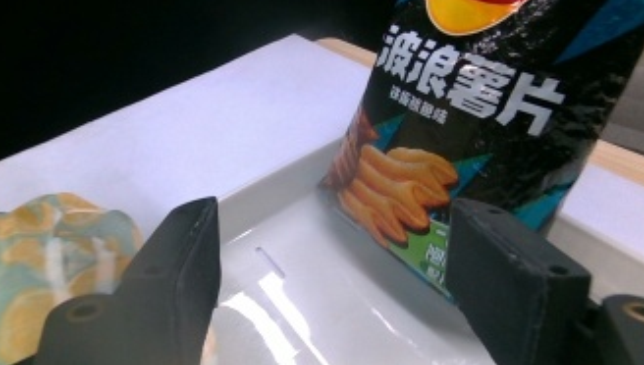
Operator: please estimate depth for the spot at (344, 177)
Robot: From where the picture was taken, the spot at (344, 177) is about 25.4 centimeters away.
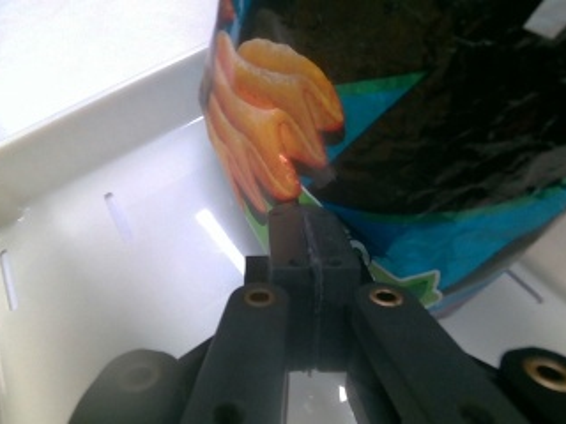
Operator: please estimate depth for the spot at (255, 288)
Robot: From where the picture was taken, the spot at (255, 288) is about 7.2 centimeters away.
